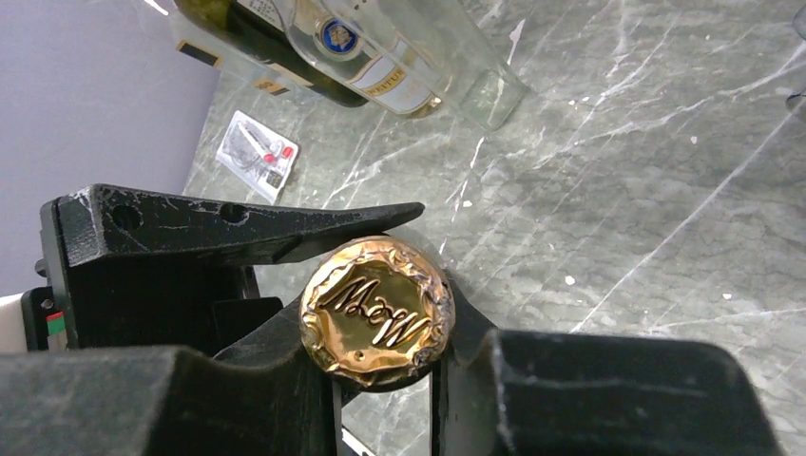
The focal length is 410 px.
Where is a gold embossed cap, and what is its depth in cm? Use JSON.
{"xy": [377, 311], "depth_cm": 8.4}
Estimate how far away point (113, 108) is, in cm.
59.1
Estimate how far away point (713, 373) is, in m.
0.031
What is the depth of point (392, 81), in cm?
35.1
